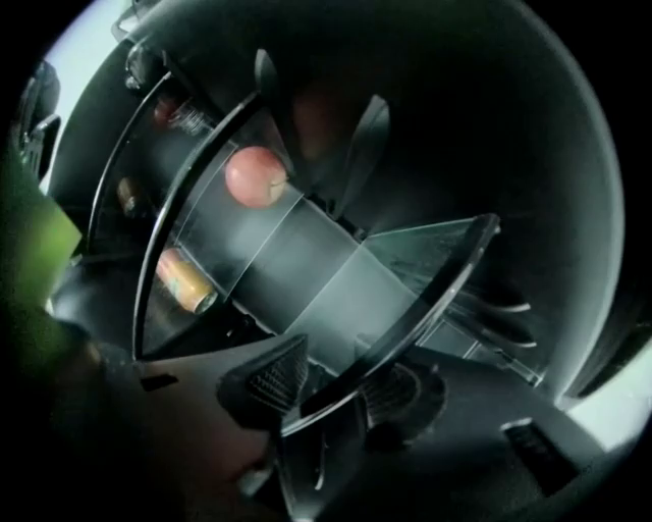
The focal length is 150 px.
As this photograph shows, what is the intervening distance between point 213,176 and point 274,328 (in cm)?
35.7

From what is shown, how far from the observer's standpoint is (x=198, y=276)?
0.196 m

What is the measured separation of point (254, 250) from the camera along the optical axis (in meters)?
0.284

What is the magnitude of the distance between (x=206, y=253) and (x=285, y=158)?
26.9cm

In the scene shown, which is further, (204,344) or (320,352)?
(320,352)

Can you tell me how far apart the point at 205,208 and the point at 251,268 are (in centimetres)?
17.1

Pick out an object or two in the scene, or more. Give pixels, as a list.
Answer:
- glass shelf (336, 270)

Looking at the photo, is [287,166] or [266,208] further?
[266,208]

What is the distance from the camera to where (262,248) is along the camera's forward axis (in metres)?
0.283

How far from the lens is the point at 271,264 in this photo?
0.946ft

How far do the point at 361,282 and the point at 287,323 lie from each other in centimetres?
17.6

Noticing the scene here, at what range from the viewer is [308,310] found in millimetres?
303

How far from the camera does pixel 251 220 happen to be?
27.7cm

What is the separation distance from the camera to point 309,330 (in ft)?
1.008

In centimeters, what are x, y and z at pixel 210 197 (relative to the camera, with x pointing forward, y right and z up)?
(26.6, -25.8, 13.3)

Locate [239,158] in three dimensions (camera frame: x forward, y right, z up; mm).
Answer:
(143, -105, 116)

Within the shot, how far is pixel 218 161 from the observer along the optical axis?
0.257m
